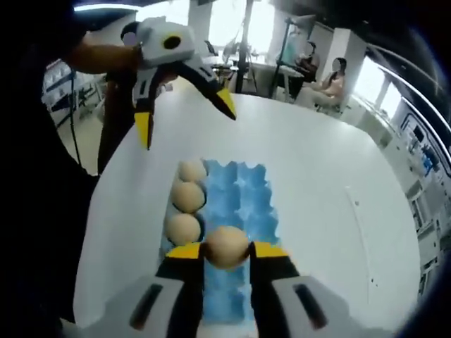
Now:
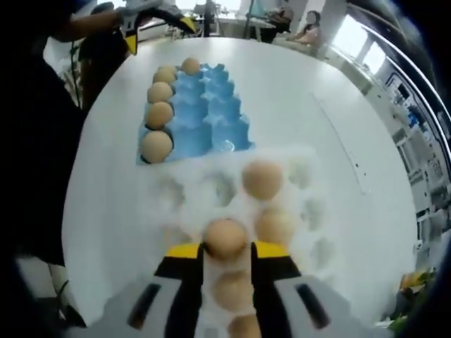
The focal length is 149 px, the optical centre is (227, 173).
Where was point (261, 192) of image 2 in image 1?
out of view
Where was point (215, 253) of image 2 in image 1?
on the gripper
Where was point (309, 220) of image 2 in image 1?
out of view
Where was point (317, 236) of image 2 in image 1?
out of view
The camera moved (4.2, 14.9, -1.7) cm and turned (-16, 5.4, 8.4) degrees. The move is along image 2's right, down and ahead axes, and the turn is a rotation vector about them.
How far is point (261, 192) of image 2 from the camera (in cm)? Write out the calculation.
Match in image 1: out of view, so can't triangulate
Estimated depth ≈ 13.8 cm
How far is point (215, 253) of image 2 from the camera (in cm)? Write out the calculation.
Match in image 1: it moves with the camera, so can't triangulate
Estimated depth ≈ 10.2 cm
